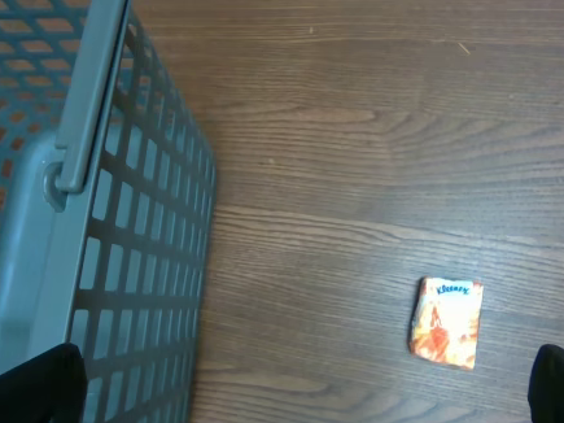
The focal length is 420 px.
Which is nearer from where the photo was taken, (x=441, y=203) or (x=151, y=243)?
(x=151, y=243)

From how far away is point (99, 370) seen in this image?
243mm

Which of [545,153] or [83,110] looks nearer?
[83,110]

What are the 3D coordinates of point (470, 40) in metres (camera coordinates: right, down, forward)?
(0.207, -0.187, 0.454)

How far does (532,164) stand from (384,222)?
15.9cm

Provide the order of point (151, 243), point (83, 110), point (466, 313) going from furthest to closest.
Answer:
point (466, 313) → point (151, 243) → point (83, 110)

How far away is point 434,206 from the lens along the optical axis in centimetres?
42.0

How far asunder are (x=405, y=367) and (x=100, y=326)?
0.915 feet

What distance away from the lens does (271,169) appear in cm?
46.5

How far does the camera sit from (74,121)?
0.632 ft

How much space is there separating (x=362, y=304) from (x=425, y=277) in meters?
0.07

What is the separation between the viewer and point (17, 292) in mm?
480

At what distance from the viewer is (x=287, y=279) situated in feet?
1.42

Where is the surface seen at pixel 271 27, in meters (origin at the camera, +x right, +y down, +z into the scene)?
(-0.012, -0.219, 0.507)

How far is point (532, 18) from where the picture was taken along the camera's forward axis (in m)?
0.45

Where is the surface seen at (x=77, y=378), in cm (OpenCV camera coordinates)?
(-4.4, 3.6, 9.2)

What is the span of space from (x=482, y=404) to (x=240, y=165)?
339 millimetres

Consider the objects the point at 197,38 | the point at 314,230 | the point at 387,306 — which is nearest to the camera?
the point at 387,306

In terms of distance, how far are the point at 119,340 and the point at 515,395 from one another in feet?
1.12

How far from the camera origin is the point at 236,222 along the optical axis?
458 mm

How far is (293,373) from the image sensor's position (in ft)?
1.35

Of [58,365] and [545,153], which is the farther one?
[545,153]

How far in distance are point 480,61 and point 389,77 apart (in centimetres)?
9.8
